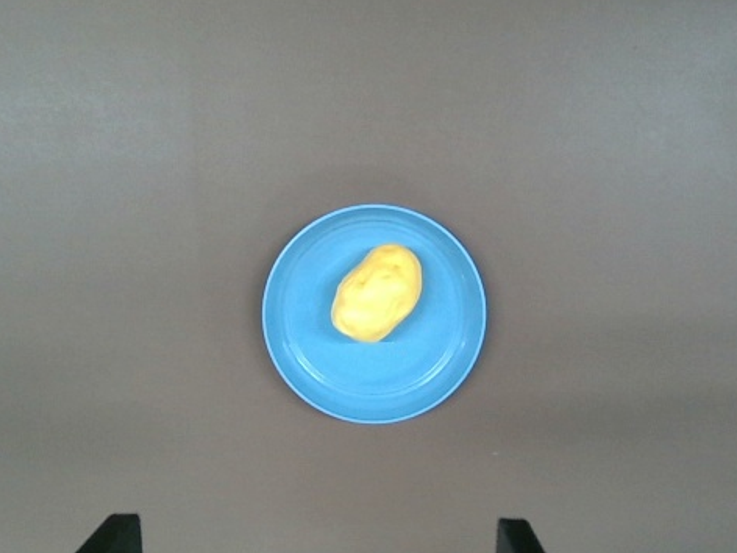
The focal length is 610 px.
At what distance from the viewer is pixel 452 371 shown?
0.556 m

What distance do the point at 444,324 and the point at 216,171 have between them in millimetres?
249

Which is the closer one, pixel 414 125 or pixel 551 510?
pixel 414 125

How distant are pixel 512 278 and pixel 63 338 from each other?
0.427 meters

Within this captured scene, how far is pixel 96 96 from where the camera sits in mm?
539

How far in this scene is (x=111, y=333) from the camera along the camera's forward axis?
22.27 inches

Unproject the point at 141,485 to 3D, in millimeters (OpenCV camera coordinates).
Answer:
(-226, 207, 585)

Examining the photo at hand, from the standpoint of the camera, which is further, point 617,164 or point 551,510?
point 551,510

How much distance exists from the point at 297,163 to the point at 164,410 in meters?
0.267

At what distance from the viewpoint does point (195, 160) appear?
1.791 ft

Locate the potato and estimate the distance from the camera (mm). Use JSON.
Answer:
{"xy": [377, 291], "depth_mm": 510}

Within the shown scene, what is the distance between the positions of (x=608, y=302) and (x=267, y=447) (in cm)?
35.2

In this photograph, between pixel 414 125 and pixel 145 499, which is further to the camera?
pixel 145 499

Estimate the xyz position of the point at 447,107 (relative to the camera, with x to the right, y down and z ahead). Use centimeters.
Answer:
(6.9, -14.9, 54.1)

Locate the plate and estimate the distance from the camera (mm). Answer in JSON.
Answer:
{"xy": [306, 364], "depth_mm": 563}

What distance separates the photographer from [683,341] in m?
0.568

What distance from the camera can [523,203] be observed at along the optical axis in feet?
1.809

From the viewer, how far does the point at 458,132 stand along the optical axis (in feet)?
1.783

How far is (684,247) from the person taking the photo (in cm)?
55.7
